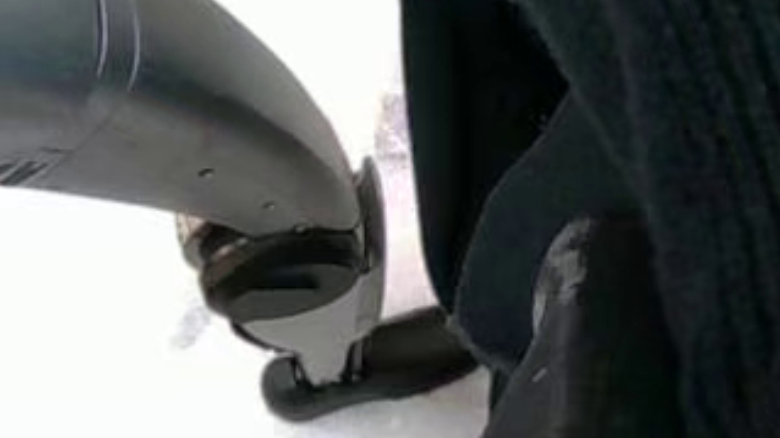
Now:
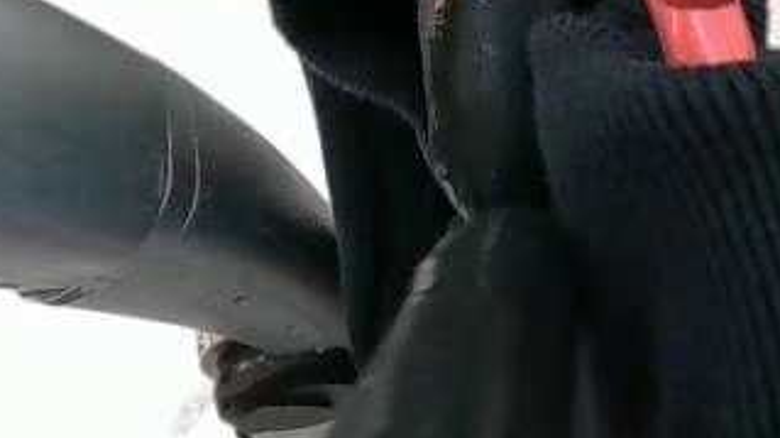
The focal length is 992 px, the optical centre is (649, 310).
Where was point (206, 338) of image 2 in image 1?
[185, 223]
